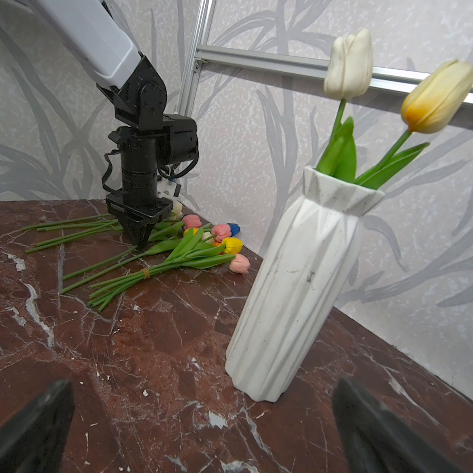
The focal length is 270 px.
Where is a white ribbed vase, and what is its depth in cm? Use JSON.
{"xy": [313, 250], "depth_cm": 23.5}
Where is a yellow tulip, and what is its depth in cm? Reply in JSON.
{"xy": [434, 99], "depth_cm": 19.4}
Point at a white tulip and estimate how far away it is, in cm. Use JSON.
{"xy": [350, 64], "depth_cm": 19.7}
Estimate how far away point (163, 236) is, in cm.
56.6
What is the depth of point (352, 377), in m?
0.383
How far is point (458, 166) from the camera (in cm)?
43.0
